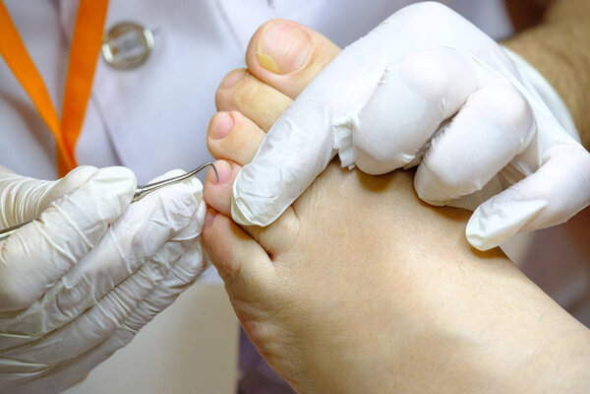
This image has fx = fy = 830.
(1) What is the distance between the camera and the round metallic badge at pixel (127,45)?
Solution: 45 centimetres
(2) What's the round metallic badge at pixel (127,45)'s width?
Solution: 3 centimetres
